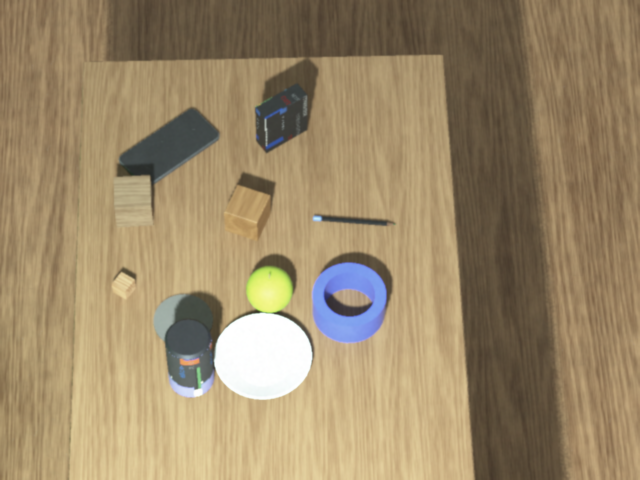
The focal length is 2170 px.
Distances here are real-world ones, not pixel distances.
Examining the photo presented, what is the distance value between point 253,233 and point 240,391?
27.0 centimetres

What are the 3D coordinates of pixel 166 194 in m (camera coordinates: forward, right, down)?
(3.324, -0.235, -0.070)

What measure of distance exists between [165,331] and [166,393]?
3.98 inches

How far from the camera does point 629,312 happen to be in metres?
3.940

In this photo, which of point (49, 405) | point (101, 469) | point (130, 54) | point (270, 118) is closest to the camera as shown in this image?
point (101, 469)

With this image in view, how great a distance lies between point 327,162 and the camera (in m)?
3.356

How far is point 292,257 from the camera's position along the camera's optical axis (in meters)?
3.265

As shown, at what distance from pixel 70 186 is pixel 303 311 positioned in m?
0.994

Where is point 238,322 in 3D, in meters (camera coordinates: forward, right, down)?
(3.179, -0.120, 0.121)

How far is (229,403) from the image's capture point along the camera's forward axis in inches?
123.38

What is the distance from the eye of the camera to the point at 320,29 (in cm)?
427.8

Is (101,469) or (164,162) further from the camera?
(164,162)

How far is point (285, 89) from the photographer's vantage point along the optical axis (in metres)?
3.313

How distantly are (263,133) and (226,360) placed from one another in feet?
1.254

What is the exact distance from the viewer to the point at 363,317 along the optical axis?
3.155 m

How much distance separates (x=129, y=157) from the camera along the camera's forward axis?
334.9 centimetres

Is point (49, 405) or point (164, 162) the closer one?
point (164, 162)
